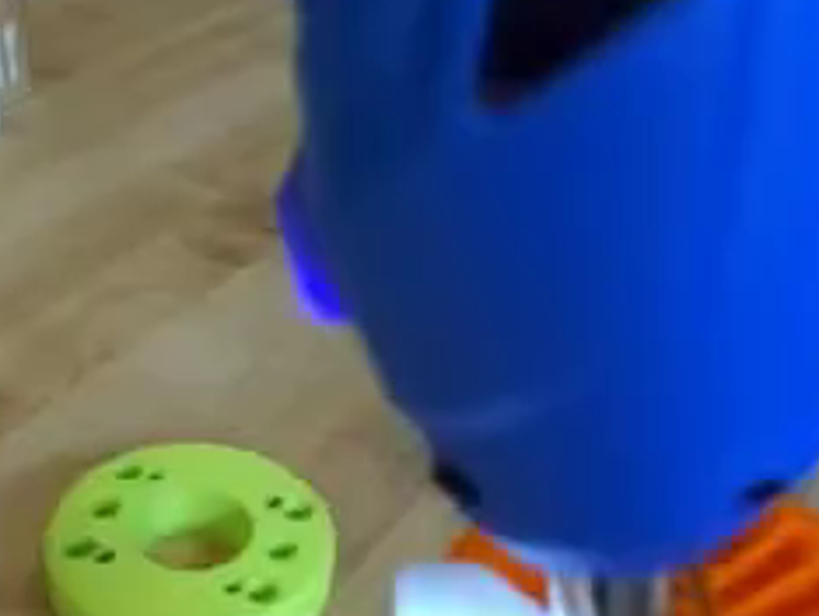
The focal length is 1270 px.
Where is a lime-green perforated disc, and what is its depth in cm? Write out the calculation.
Location: (187, 537)
Opposite edges: (43, 560), (334, 560)
Apparent size = 334 - 43 = 291 px
Physical size ≈ 8.8 cm
Depth = focal length * physical size / apparent size = 1270 * 8.8 / 291 = 38.4 cm
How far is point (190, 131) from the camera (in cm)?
68.3
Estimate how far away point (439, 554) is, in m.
0.426
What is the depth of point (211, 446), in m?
0.431
